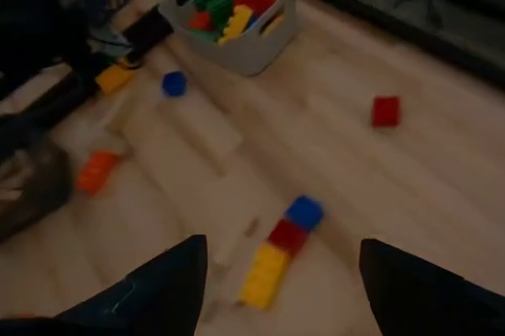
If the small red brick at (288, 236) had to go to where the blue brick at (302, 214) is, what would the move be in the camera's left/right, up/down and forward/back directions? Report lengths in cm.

right by 1.6 / up by 2.4 / forward by 0.7

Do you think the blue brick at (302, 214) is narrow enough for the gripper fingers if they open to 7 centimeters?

yep

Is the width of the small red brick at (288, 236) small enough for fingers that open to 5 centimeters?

yep

